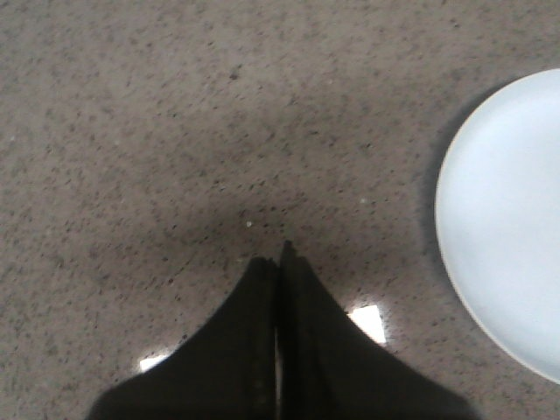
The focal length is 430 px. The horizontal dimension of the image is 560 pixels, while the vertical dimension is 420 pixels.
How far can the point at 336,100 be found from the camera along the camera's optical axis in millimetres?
269

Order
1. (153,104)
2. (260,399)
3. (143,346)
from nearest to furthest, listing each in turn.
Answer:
(260,399), (143,346), (153,104)

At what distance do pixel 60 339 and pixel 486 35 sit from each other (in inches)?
12.45

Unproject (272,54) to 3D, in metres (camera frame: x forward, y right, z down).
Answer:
(0.274, -0.005, -0.087)

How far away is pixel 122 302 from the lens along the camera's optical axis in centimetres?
25.1

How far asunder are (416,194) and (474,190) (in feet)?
0.110

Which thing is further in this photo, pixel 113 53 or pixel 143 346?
pixel 113 53

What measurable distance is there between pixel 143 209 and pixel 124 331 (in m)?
0.071

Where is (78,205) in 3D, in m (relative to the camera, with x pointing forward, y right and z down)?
(0.260, -0.122, 0.009)

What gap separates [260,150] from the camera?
264 millimetres

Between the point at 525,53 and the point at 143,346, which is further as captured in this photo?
the point at 525,53

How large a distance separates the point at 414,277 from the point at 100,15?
10.10 inches

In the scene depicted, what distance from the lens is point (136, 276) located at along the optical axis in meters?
0.253

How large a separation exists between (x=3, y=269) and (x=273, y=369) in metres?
0.240

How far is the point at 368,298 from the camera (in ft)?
0.821

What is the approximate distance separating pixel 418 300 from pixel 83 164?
8.51 inches

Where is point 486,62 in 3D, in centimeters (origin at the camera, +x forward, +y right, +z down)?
(27.1, 12.9, -8.0)

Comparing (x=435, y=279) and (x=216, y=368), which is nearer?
(x=216, y=368)

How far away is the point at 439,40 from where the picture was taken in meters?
0.274

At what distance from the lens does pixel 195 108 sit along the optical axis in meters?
0.269

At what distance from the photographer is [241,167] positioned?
0.263 m

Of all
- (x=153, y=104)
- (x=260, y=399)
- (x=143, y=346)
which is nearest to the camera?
(x=260, y=399)

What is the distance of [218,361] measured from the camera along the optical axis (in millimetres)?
68
